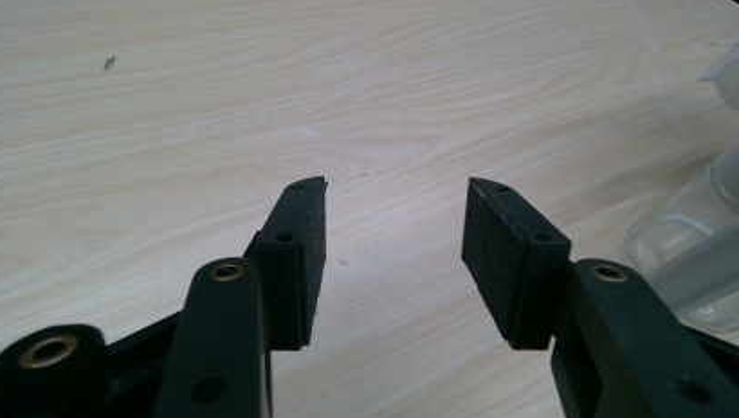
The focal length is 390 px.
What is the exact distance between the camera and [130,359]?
0.06 m

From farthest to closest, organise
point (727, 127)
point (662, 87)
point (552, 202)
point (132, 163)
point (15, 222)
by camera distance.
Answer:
point (662, 87), point (727, 127), point (552, 202), point (132, 163), point (15, 222)

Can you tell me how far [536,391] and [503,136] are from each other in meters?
0.17

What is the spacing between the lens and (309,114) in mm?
269

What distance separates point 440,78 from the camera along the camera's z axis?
1.026 feet

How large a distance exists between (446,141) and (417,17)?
0.16m

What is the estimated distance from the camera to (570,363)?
0.07 m

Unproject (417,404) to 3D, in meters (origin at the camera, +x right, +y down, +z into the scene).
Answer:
(0.021, 0.087, 0.172)

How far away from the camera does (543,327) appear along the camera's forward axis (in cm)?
8.5

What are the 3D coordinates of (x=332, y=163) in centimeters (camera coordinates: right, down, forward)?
(-2.3, -2.9, 24.7)

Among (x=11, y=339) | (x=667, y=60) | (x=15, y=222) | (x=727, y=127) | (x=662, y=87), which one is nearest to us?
(x=11, y=339)

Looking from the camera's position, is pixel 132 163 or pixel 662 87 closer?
pixel 132 163

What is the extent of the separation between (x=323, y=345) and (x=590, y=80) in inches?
12.63

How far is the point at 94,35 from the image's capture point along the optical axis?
0.940ft

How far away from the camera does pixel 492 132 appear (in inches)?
11.16

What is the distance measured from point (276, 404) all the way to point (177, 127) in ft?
0.58

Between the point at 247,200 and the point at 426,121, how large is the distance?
137 millimetres

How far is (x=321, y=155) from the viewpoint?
0.25 metres

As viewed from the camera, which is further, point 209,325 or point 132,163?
point 132,163

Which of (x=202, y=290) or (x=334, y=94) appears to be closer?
(x=202, y=290)

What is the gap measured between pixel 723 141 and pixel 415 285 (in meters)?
0.30

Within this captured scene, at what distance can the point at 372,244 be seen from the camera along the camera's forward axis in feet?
0.71

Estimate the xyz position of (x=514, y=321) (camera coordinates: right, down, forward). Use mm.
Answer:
(32, 25, 86)
